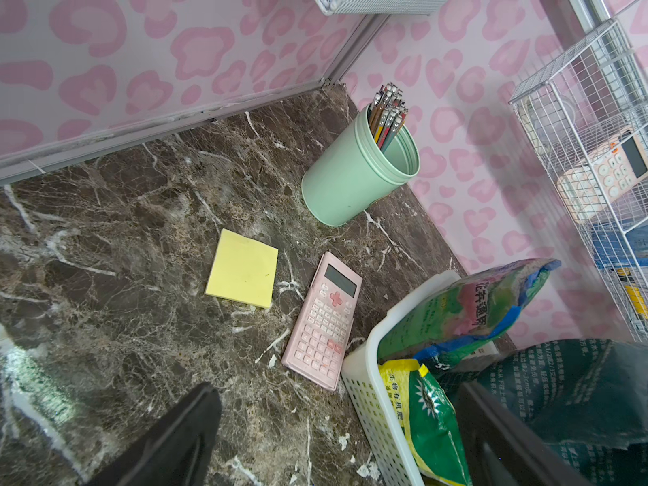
### After a vertical flip of this frame, where would the yellow printed fertilizer bag near (424, 409) appear: right or left?
Right.

### Suppose the picture is shown in a mirror. Does the yellow printed fertilizer bag near (424, 409) then appear on the right?
No.

